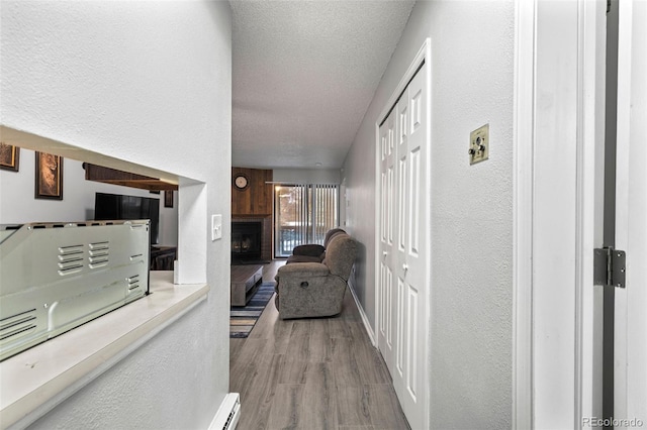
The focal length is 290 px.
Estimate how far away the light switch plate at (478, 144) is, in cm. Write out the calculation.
Edges: (487, 124), (471, 165)
Real size ≈ 15.0 cm
Size in the image = √((487 − 471)² + (165 − 124)²) = 44 px
Distance = focal length × real size / size in the image = 290 × 15.0 / 44 = 98.9 cm
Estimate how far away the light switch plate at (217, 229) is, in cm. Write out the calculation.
Edges: (216, 214), (216, 240)
Real size ≈ 13.8 cm
Size in the image = 240 − 214 = 26 px
Distance = focal length × real size / size in the image = 290 × 13.8 / 26 = 153.9 cm
